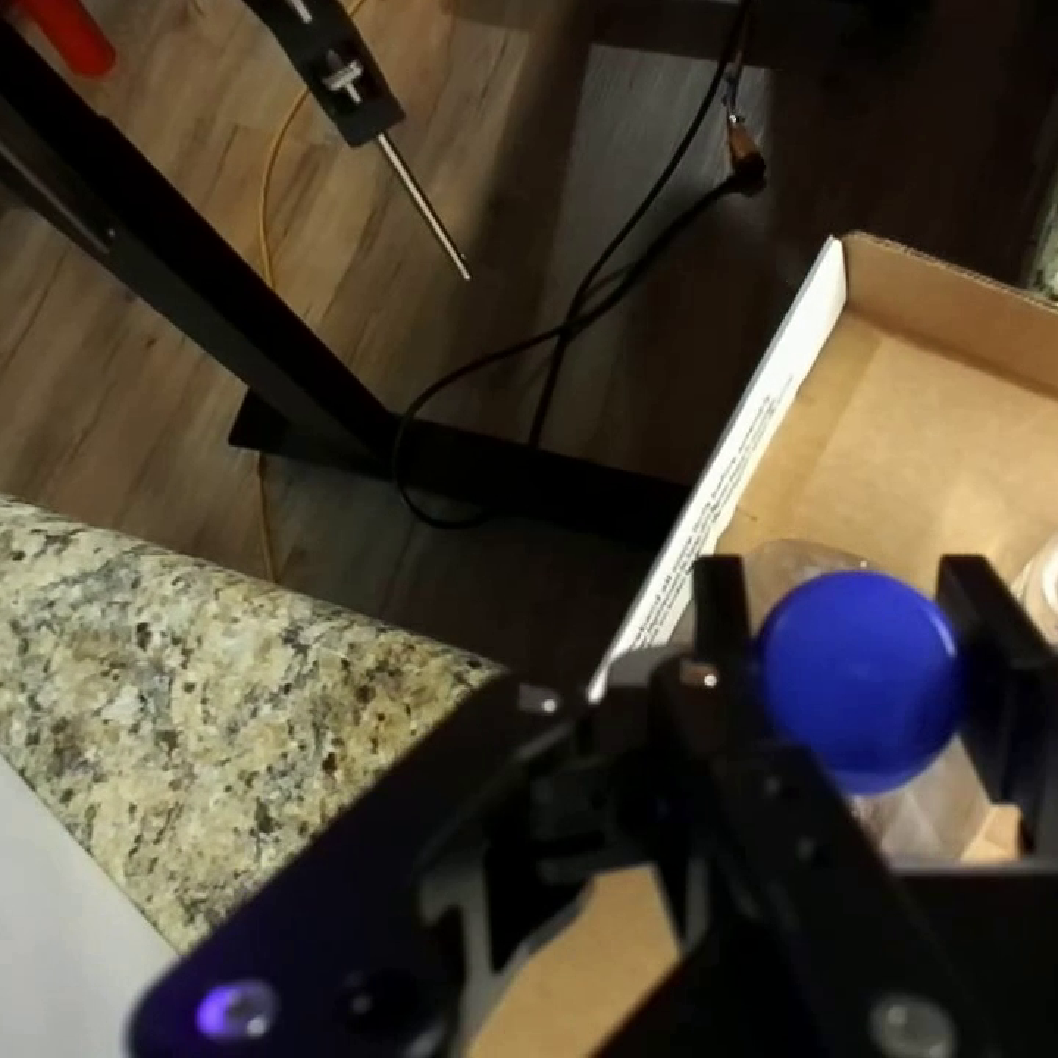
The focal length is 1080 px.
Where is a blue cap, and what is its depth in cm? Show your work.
Location: (858, 656)
Endpoints: (783, 598), (942, 746)
Span in pixels = sqrt((942 - 783)**2 + (746 - 598)**2) = 217 px
Actual span ~ 3.0 cm
Depth = focal length * actual span / span in pixels = 1080 * 3.0 / 217 = 14.9 cm
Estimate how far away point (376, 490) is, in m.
1.321
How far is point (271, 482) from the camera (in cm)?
134.1
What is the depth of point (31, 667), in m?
0.364
